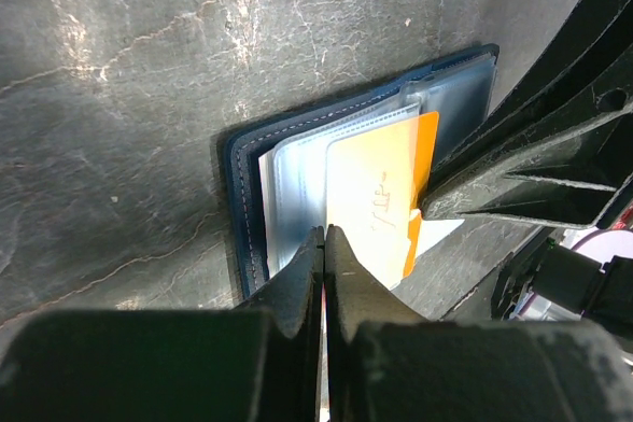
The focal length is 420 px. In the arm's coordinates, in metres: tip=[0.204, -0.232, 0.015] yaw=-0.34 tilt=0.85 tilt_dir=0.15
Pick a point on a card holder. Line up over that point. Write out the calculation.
Card holder: pixel (254, 140)
Going straight down, the gripper lands at: (302, 225)
Gap right in the picture ≈ -0.021 m
Gap up in the picture ≈ 0.041 m
Picture right, in the arm's axes = (cos(yaw), sin(yaw)) = (cos(-0.34), sin(-0.34)) = (0.943, -0.333)
Picture up, in the arm's axes = (-sin(yaw), cos(yaw)) = (0.333, 0.943)
Move = gap right * picture right + gap up * picture up = -0.021 * (0.943, -0.333) + 0.041 * (0.333, 0.943) = (-0.006, 0.046) m
Goal = tip + move = (0.204, -0.232) + (-0.006, 0.046) = (0.198, -0.186) m
Distance to move = sqrt((-0.006)^2 + 0.046^2) = 0.046 m
Lined up already (within 0.02 m)? 0.046 >= 0.02, so no
